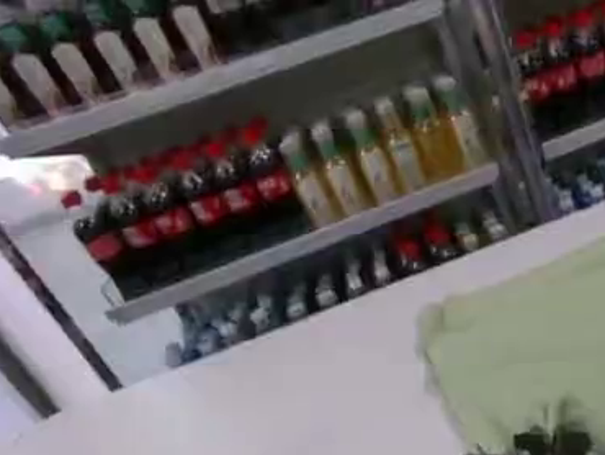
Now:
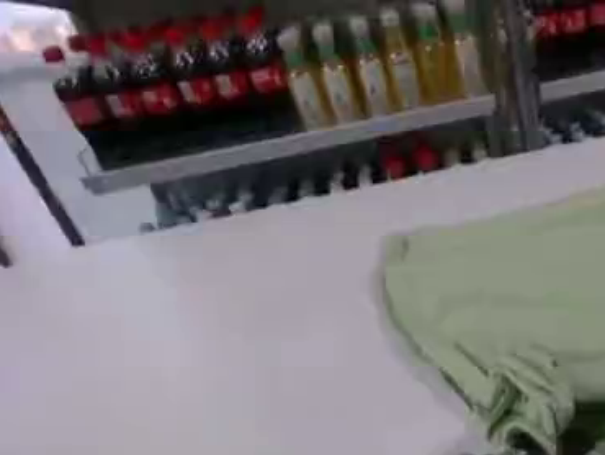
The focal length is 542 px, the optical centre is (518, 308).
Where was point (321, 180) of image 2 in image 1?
[338, 273]
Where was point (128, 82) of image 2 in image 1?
[143, 212]
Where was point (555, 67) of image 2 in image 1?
[553, 125]
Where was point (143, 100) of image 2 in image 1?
[157, 227]
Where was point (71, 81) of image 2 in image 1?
[88, 220]
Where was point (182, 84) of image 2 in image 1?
[193, 205]
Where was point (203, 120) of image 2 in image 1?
[216, 236]
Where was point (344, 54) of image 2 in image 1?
[344, 149]
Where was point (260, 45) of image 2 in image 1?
[264, 154]
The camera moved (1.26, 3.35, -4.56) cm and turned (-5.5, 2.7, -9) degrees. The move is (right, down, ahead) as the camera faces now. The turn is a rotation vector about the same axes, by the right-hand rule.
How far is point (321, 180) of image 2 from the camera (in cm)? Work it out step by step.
Match in image 1: (338, 273)
Lens distortion: small
With the camera's turn undone = (338, 273) rotated by (5.5, -2.7, 9) degrees = (319, 189)
Parallax in y = 189 − 180 = 9 px, too small to triangulate
Depth by eye ≈ 137.0 cm
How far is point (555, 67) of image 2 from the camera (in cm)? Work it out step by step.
Match in image 1: (553, 125)
Lens distortion: small
With the camera's turn undone = (553, 125) rotated by (5.5, -2.7, 9) degrees = (562, 72)
Parallax in x = 562 − 555 = 7 px, too small to triangulate
Depth by eye ≈ 127.7 cm
